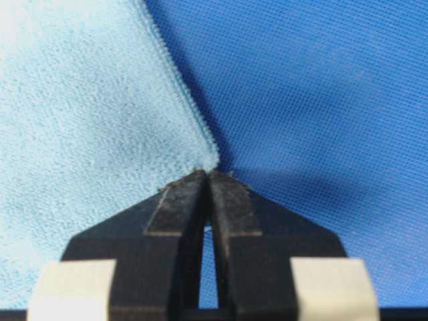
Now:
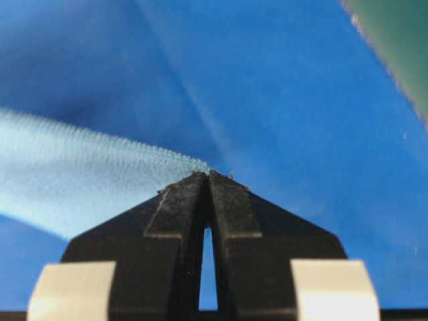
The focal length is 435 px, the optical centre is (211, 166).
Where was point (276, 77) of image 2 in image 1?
out of view
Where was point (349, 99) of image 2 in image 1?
out of view
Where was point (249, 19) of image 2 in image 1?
out of view
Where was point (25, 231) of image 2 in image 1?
out of view
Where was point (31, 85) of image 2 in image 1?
out of view
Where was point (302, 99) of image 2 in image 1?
out of view
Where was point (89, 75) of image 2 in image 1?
out of view
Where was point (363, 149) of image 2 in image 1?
out of view
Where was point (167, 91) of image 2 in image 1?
out of view
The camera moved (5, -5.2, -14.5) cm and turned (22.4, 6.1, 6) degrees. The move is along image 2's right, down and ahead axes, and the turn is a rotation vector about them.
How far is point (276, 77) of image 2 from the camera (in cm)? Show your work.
Same point in image 1: out of view, so can't triangulate
Depth by eye ≈ 36.1 cm
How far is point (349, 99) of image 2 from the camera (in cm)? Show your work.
Same point in image 1: out of view, so can't triangulate
Depth by eye ≈ 36.0 cm
